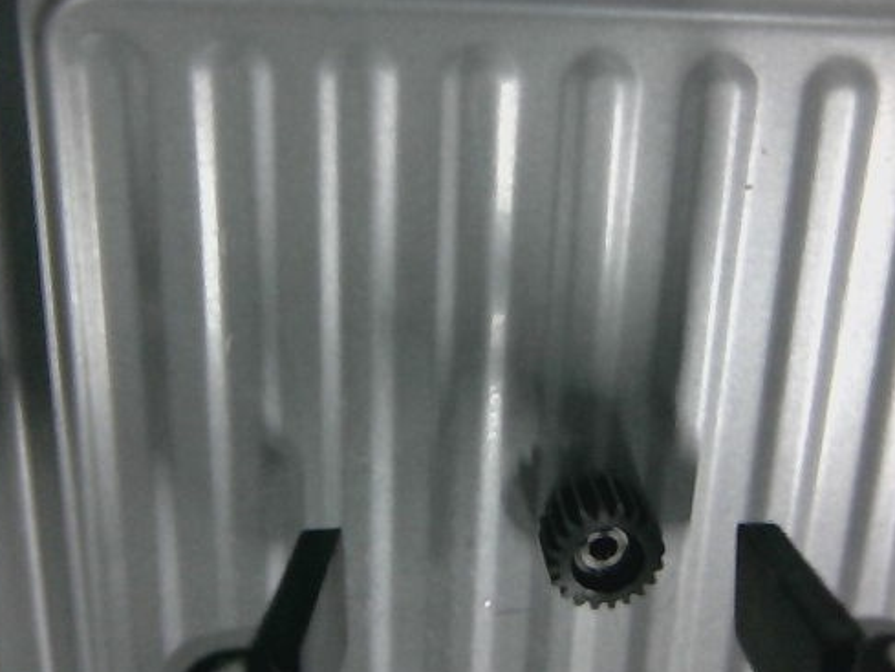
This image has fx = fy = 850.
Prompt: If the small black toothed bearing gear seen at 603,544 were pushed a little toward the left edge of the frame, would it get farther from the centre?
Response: no

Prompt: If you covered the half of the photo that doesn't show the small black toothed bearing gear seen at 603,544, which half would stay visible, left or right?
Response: right

